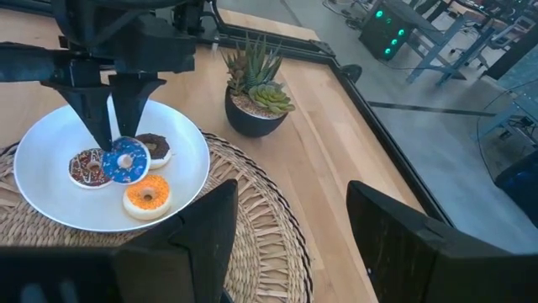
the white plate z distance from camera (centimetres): 27.5
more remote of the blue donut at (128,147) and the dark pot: dark pot
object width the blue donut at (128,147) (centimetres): 4.3
